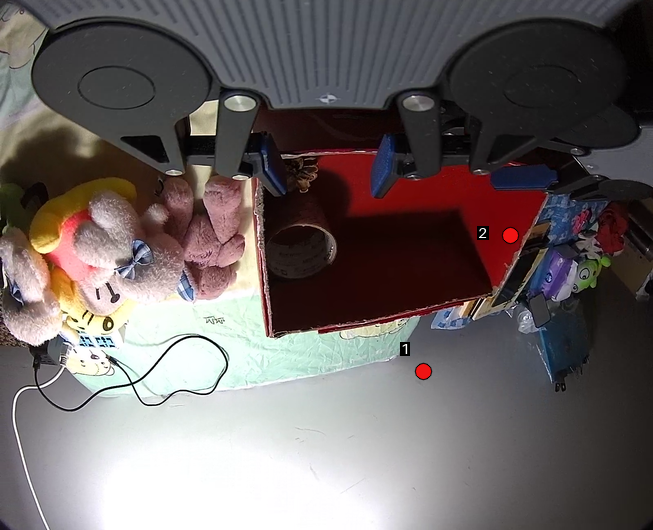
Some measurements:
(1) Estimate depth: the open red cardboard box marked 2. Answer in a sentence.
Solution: Seen from the camera, the open red cardboard box marked 2 lies at a depth of 320 millimeters.
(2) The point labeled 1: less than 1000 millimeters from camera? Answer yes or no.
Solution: yes
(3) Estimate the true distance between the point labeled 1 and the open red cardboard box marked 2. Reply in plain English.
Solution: Straight-line distance, the point labeled 1 to the open red cardboard box marked 2: 494 millimeters.
